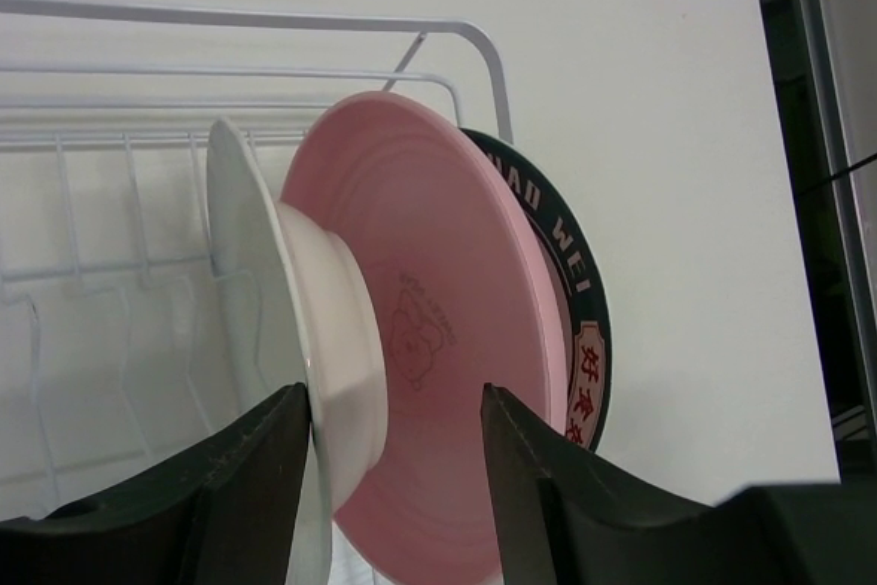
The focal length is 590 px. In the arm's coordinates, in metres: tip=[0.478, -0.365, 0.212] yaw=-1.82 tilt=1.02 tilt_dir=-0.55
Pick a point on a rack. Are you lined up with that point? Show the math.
Rack: pixel (72, 167)
Where the gripper would land if lowered straight down: (360, 393)
Gap right in the image ≈ -0.091 m
Gap up in the image ≈ 0.108 m
Image right, in the arm's axes = (cos(yaw), sin(yaw)) = (cos(-1.82), sin(-1.82)) = (-0.247, -0.969)
Image up, in the arm's axes = (-sin(yaw), cos(yaw)) = (0.969, -0.247)
Move = gap right × image right + gap up × image up = -0.091 × (-0.247, -0.969) + 0.108 × (0.969, -0.247) = (0.127, 0.062) m
Target = tip + move = (0.478, -0.365) + (0.127, 0.062) = (0.605, -0.303) m
Length of the move = √(0.127² + 0.062²) = 0.141 m
Lined up (within 0.02 m)? 0.141 ≥ 0.02, so no
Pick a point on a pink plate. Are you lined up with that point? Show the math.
Pink plate: pixel (386, 174)
Where the gripper would land if lowered straight down: (360, 393)
Gap right in the image ≈ 0.030 m
Gap up in the image ≈ 0.086 m
Image right, in the arm's axes = (cos(yaw), sin(yaw)) = (cos(-1.82), sin(-1.82)) = (-0.247, -0.969)
Image up, in the arm's axes = (-sin(yaw), cos(yaw)) = (0.969, -0.247)
Move = gap right × image right + gap up × image up = 0.030 × (-0.247, -0.969) + 0.086 × (0.969, -0.247) = (0.076, -0.050) m
Target = tip + move = (0.478, -0.365) + (0.076, -0.050) = (0.554, -0.415) m
Length of the move = √(0.076² + (-0.050)²) = 0.091 m
Lined up (within 0.02 m)? 0.091 ≥ 0.02, so no
